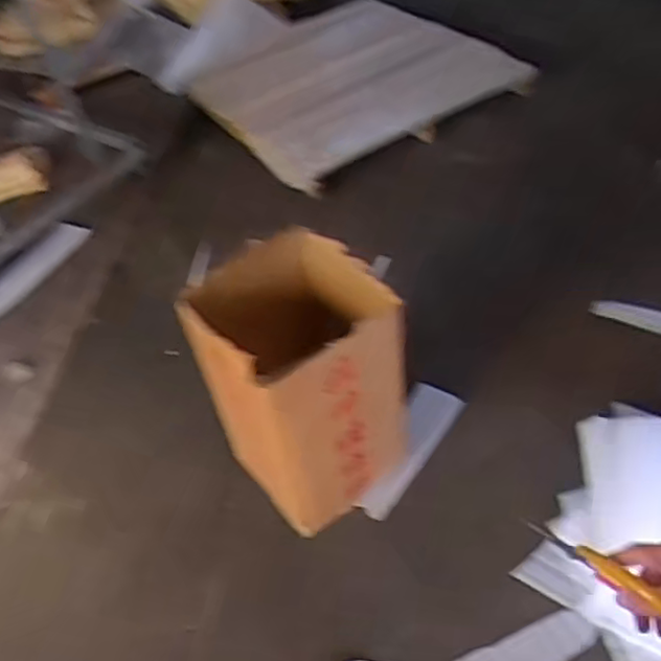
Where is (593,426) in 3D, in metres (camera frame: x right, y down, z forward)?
(0.535, 0.195, 1.399)

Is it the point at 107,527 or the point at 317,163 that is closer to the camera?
the point at 107,527

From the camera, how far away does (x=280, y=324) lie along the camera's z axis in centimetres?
134.0

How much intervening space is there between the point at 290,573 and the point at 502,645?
1.517ft

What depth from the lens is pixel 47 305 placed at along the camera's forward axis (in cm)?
207.3

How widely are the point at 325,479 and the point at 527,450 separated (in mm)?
542

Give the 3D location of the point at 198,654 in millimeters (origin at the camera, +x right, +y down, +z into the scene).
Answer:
(-268, 656, 1394)

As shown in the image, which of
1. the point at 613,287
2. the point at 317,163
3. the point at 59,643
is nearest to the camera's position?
the point at 59,643

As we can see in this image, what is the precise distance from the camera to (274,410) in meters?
1.156

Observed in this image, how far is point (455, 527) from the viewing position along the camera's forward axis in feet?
4.995

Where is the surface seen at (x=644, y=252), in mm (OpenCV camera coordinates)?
(847, -210, 1854)

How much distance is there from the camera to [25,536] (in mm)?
1550

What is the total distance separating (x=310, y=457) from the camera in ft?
4.186

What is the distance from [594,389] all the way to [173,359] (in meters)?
1.120

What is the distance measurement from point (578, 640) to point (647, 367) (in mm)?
697

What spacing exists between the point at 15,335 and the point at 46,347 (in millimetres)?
93

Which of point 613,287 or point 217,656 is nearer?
point 217,656

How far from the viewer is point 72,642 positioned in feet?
4.462

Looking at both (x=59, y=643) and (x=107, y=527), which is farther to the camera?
(x=107, y=527)

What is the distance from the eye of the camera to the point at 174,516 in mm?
1506

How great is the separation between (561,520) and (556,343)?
457 mm

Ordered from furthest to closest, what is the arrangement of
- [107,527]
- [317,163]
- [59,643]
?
[317,163], [107,527], [59,643]

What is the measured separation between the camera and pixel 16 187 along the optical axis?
259.4 centimetres
